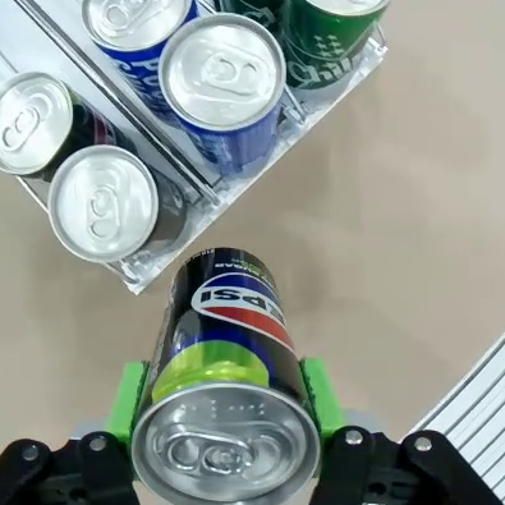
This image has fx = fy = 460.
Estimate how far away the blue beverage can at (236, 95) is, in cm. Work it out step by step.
Real span ≈ 4.8 cm
Opposite edges: (164, 95), (281, 95)
Span in the image = 281 − 164 = 117 px
Depth = focal length × real span ÷ span in the image = 460 × 4.8 ÷ 117 = 18.9 cm
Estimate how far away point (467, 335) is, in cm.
31.3
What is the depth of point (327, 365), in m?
0.320
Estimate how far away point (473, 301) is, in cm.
31.3
